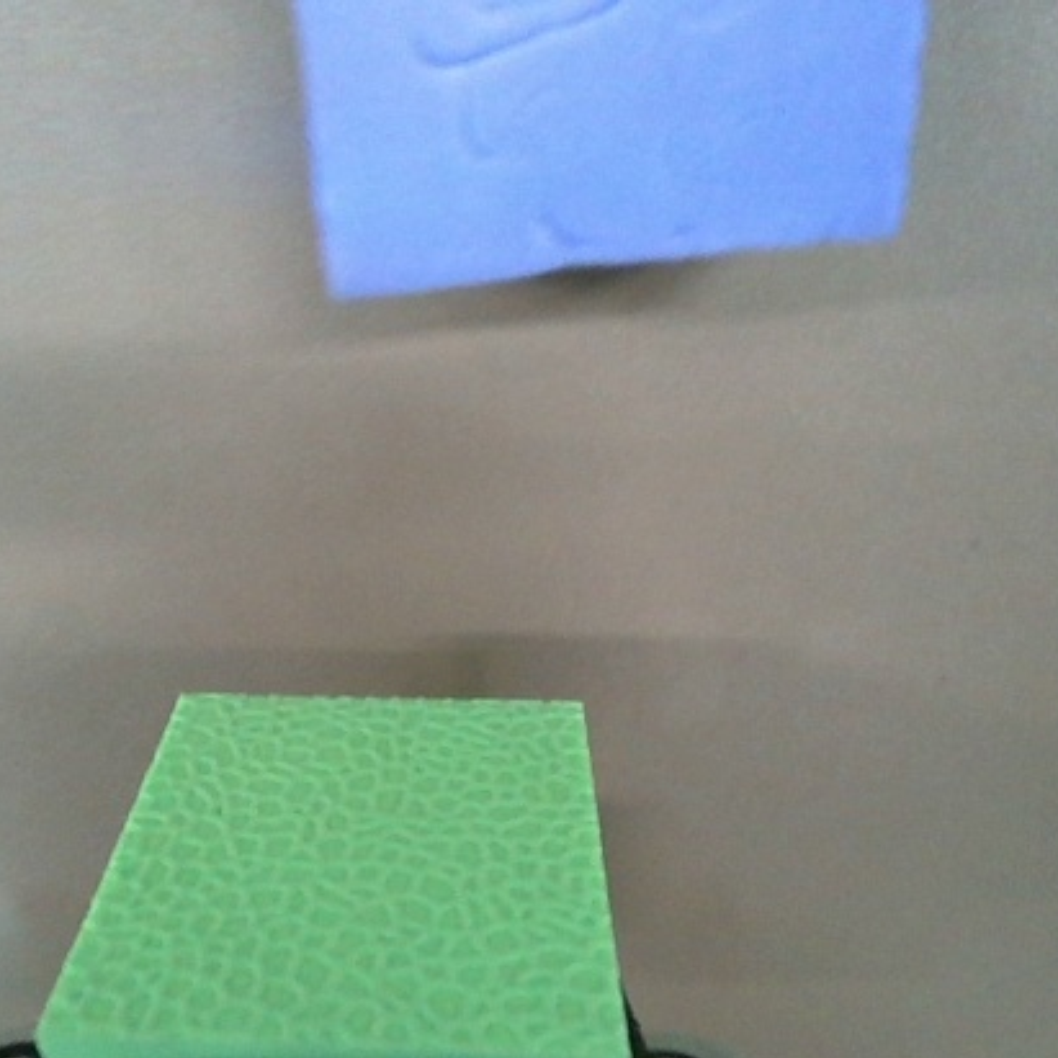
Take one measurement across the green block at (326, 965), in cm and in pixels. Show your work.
Real size ≈ 5.9 cm
Edges: (65, 965), (616, 965)
Size in the image = 616 - 65 = 551 px
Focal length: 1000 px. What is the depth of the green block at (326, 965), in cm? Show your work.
Distance = focal length · real size / size in the image = 1000 · 5.9 / 551 = 10.7 cm
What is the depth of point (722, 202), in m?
0.11
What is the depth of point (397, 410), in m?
0.17
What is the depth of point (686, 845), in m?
0.21
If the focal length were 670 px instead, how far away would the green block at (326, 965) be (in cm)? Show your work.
Distance = focal length · real size / size in the image = 670 · 5.9 / 551 = 7.2 cm
